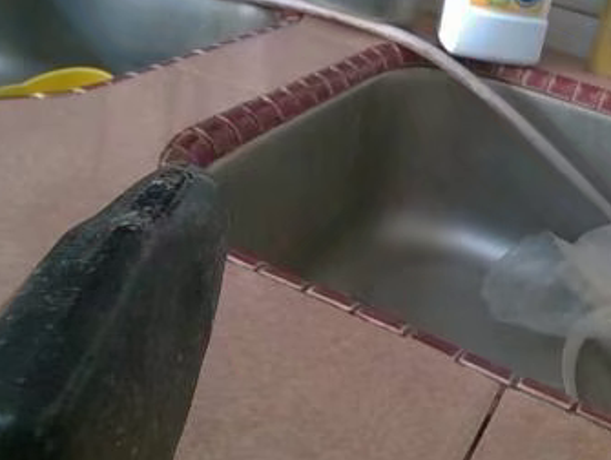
<question>Which has more distance from the camera: the surface at 177,398 or the surface at 374,59?</question>
<answer>The surface at 374,59.</answer>
<question>From where the camera stands, is the surface at 458,449 or the surface at 387,154 closer?</question>
<answer>The surface at 458,449.</answer>
<question>For this image, determine the depth of the surface at 538,64.</question>
<answer>About 53.7 centimetres.</answer>
<question>How far does the camera sit from the surface at 424,342?</question>
<answer>About 24.7 centimetres.</answer>
<question>Find the distance between the surface at 553,404 and the camera.</question>
<answer>About 22.7 centimetres.</answer>
<question>If you measured straight from the surface at 458,449 to the surface at 387,154 with a ruler, what would you get?</question>
<answer>About 36.7 centimetres.</answer>
